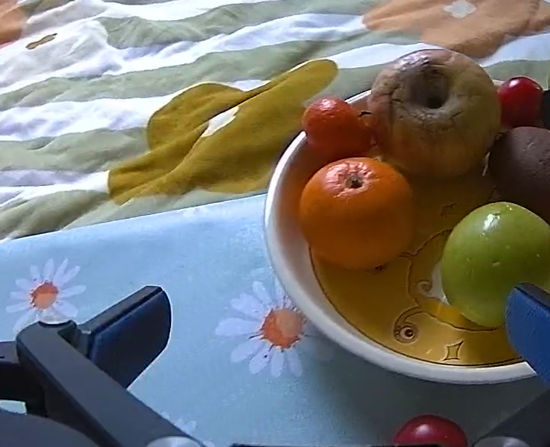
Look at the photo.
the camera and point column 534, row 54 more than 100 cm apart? nope
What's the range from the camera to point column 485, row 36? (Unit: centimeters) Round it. Approximately 69 cm.
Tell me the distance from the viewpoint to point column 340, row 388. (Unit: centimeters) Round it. 24 cm from the camera.
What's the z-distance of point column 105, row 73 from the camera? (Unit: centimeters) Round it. I'd say 80 cm.
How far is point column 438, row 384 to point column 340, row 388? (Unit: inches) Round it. ~2 in
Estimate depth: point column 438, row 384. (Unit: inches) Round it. I'd say 9 in.
